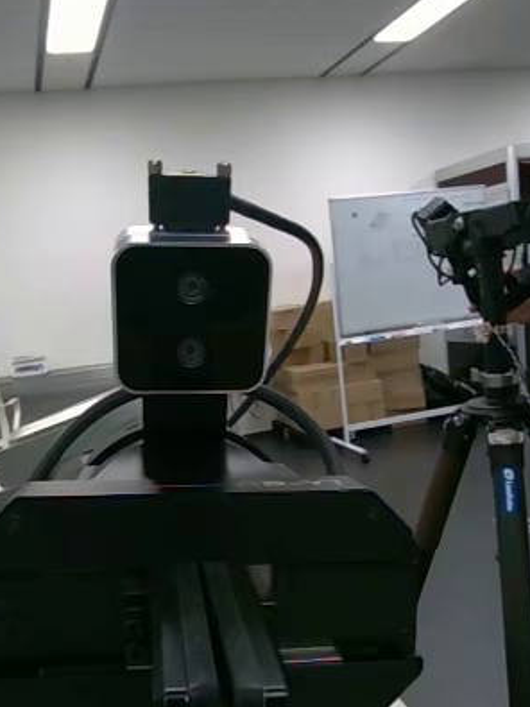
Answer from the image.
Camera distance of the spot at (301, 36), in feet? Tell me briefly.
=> It's roughly 15.4 ft from the lens.
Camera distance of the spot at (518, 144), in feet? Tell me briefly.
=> It's roughly 19.8 ft from the lens.
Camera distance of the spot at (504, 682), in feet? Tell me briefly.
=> It's roughly 6.8 ft from the lens.
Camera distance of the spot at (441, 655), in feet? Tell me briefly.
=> It's roughly 7.4 ft from the lens.
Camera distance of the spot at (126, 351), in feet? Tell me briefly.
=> It's roughly 0.6 ft from the lens.
